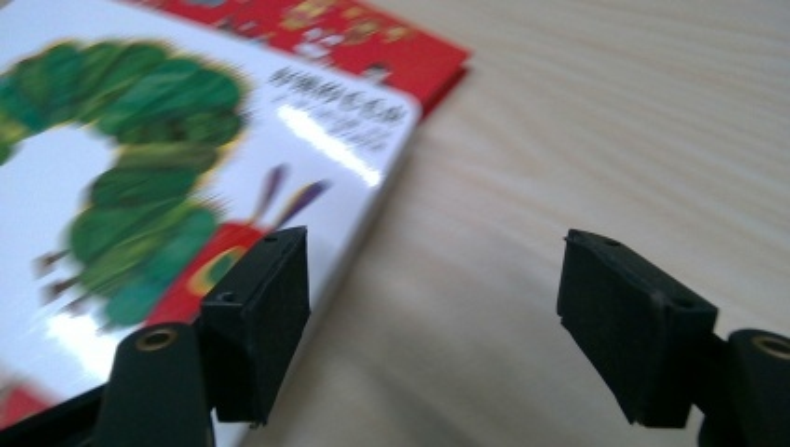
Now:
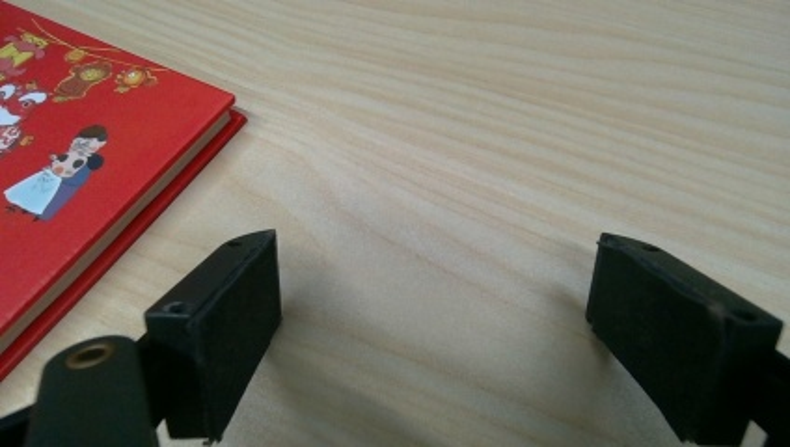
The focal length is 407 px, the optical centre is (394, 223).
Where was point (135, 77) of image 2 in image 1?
[397, 32]
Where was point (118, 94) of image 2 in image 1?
[388, 42]
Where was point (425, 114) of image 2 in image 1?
[602, 82]
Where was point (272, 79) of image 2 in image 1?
[483, 44]
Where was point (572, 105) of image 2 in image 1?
[719, 87]
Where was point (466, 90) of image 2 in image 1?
[633, 68]
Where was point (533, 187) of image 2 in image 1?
[685, 141]
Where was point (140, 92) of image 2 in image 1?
[402, 42]
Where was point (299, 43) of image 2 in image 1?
[500, 20]
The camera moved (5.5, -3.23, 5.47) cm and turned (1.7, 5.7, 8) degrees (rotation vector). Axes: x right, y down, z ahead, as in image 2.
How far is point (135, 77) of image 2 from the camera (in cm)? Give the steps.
In image 1: (397, 32)
Lens distortion: small
Without the rotation = (397, 32) rotated by (-1.7, -5.7, -8) degrees = (331, 49)
Shift in x = 331 - 135 = 196 px
Pixels from centre = 331 - 394 = -63 px
Depth = (focal length × move right - pixels from centre × move ahead) / shift = (407 × 5.5 - (-63) × 5.47) / 196 = (2238.5 - (-344.61)) / 196 = 2583.11 / 196 = 13.2 cm
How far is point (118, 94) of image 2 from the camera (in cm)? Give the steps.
In image 1: (388, 42)
Lens distortion: small
Without the rotation = (388, 42) rotated by (-1.7, -5.7, -8) degrees = (323, 60)
Shift in x = 323 - 118 = 205 px
Pixels from centre = 323 - 394 = -71 px
Depth = (focal length × move right - pixels from centre × move ahead) / shift = (407 × 5.5 - (-71) × 5.47) / 205 = (2238.5 - (-388.37)) / 205 = 2626.87 / 205 = 12.8 cm
